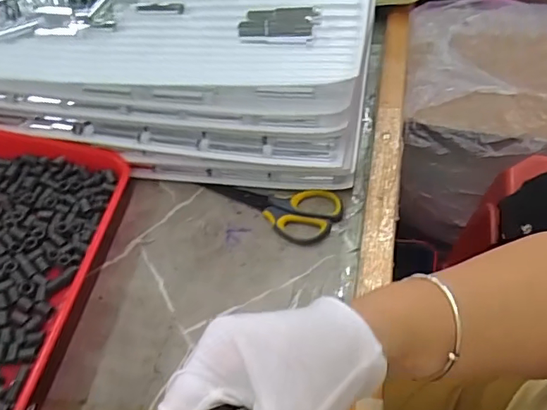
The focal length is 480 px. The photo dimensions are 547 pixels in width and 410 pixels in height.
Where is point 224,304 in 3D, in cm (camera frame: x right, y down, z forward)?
(-4.4, 8.9, 42.5)

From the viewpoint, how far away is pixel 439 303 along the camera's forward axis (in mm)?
276

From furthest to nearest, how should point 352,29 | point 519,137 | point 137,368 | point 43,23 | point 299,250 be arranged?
1. point 519,137
2. point 43,23
3. point 352,29
4. point 299,250
5. point 137,368

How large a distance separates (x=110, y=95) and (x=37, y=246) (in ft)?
0.538

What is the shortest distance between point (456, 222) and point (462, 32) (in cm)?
39.7

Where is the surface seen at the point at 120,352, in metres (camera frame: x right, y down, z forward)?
(-0.131, 0.126, 0.409)

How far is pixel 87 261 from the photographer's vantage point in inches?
17.80

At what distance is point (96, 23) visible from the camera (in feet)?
1.776

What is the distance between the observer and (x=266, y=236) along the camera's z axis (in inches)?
18.34

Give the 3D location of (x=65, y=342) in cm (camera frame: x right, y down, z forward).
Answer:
(-18.3, 12.1, 42.2)

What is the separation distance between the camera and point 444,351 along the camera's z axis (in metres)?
0.270

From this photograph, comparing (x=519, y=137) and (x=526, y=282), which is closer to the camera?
(x=526, y=282)

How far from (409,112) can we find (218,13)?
45.0 cm

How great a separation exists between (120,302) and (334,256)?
0.202m

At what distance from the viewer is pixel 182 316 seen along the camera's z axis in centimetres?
42.2

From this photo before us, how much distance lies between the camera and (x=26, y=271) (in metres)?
0.442

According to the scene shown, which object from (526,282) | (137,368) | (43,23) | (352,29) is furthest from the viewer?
(43,23)

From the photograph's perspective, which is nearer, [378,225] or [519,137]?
[378,225]

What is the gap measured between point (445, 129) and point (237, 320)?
701mm

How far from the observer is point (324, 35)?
1.610ft

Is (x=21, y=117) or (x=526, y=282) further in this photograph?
(x=21, y=117)

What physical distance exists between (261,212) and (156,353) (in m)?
0.168

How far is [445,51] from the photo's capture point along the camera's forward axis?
0.933m
